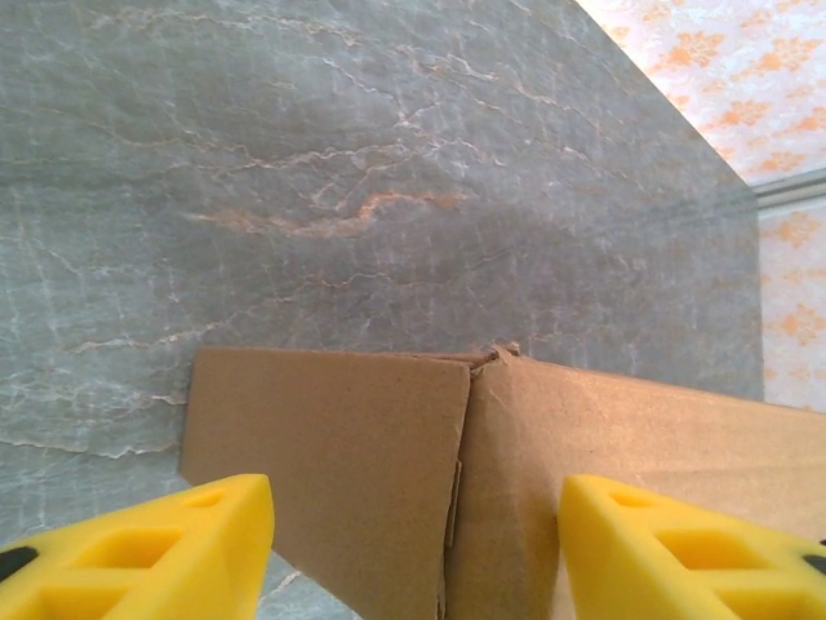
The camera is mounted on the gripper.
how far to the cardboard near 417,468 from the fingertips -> 0.4 in.
